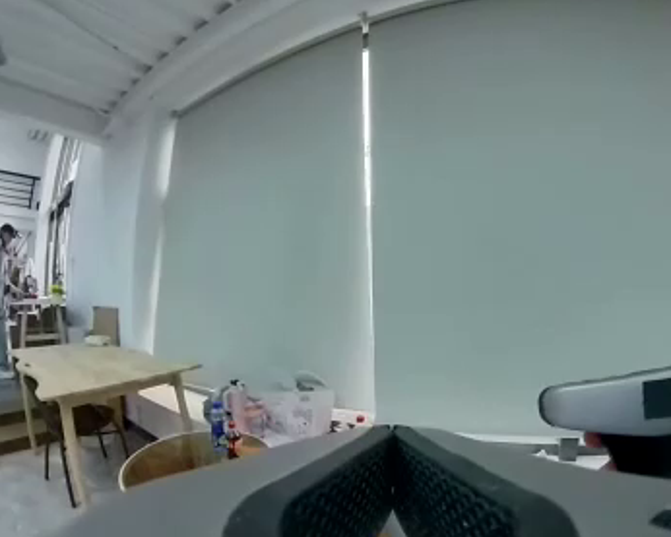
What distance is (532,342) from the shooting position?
0.92 metres

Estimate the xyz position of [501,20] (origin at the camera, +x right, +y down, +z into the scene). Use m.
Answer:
(0.734, -1.214, 1.018)

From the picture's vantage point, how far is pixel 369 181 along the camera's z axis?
4.322ft

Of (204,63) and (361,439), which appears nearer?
(361,439)

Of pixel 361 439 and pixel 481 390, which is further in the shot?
pixel 481 390

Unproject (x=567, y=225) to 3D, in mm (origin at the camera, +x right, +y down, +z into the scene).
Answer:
(855, -171, 880)

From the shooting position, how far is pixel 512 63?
994mm

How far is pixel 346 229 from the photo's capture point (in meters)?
1.36

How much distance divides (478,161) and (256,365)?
60.23 inches

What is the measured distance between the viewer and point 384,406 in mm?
1215

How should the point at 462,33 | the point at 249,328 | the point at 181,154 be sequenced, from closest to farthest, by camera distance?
the point at 462,33, the point at 249,328, the point at 181,154

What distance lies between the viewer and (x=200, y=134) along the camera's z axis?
80.52 inches

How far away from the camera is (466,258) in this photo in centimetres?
107.4

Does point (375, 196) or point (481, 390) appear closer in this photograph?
point (481, 390)

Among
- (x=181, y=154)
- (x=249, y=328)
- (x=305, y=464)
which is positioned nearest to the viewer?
(x=305, y=464)

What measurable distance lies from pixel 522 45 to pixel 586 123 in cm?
48.0

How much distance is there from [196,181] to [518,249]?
6.716 ft

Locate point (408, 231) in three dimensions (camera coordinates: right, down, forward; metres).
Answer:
(0.305, -0.159, 1.205)

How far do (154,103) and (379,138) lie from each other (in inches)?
81.79

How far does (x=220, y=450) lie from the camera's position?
109.8cm

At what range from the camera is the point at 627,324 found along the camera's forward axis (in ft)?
2.42

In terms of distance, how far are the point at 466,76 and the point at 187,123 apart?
2.09m

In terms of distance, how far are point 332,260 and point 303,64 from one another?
1218mm
